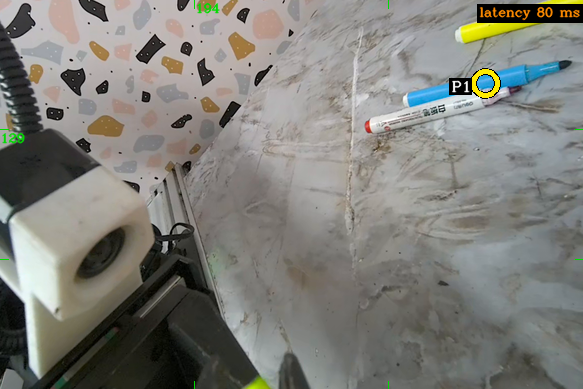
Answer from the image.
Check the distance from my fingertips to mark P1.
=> 29.8 cm
